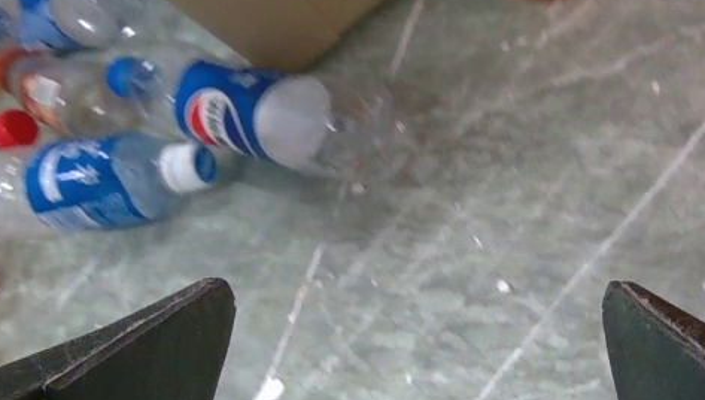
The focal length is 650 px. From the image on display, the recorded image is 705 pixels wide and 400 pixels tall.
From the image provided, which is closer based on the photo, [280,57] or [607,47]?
[607,47]

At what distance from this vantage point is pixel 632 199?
0.307m

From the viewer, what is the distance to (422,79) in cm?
39.9

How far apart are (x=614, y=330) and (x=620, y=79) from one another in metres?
0.235

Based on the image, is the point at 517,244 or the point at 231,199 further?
the point at 231,199

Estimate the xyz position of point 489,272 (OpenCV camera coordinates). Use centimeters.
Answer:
(7.2, 3.8, 33.2)

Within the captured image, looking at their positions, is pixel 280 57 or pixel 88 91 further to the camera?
pixel 88 91

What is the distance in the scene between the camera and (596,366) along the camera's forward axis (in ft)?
0.948

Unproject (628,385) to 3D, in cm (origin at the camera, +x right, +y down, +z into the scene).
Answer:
(5.6, 3.8, 12.4)

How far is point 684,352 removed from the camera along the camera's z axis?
3.68 inches

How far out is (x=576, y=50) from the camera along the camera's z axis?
0.352 meters

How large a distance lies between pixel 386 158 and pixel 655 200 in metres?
0.156

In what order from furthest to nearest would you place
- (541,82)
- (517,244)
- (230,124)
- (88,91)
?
(88,91)
(230,124)
(541,82)
(517,244)

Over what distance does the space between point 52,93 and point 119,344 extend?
42.6 cm

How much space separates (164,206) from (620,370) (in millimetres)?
374

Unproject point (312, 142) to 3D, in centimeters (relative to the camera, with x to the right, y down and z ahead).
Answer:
(-2.1, -3.2, 37.1)

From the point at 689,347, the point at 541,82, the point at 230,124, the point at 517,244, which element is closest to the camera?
the point at 689,347

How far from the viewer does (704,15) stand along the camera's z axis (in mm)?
321

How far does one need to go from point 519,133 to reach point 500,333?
0.364 feet

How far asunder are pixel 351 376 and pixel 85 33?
35.2 cm

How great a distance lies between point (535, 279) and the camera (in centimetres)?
31.8

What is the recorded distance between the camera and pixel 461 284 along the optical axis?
1.109 feet

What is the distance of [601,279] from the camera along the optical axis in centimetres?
30.1
